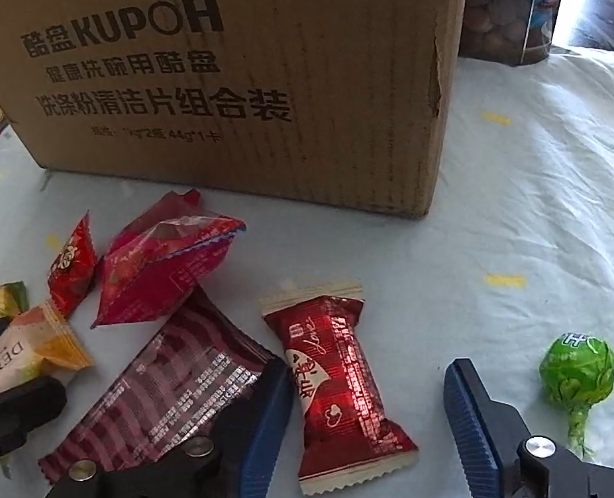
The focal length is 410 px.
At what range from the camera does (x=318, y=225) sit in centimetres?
16.1

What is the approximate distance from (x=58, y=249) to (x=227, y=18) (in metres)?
0.143

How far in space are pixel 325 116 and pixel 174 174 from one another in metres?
0.087

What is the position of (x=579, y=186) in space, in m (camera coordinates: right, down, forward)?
(0.122, -0.030, 0.154)

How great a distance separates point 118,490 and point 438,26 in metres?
0.127

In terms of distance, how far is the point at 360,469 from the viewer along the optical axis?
0.101 meters

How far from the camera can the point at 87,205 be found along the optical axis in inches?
7.56

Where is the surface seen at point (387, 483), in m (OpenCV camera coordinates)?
(0.021, 0.069, 0.104)

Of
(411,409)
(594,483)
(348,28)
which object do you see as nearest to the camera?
(594,483)

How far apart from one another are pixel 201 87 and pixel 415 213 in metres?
0.091

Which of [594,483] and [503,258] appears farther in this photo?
[503,258]

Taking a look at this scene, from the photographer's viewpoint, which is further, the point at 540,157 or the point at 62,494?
the point at 540,157

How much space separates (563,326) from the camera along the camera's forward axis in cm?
12.1

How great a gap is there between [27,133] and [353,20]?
19.6 centimetres

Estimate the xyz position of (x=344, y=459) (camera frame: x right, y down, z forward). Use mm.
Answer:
(9, 57, 100)

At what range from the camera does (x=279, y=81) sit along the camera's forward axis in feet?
0.379

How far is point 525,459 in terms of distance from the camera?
6.5 centimetres

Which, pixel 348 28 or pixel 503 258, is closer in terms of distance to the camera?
pixel 348 28

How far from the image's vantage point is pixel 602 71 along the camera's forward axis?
0.645ft

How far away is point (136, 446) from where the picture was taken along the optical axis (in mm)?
113

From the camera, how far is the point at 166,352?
0.130 metres

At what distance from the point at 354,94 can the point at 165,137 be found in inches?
3.32

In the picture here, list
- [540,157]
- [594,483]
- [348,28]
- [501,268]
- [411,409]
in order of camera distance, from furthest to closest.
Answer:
[540,157]
[501,268]
[411,409]
[348,28]
[594,483]
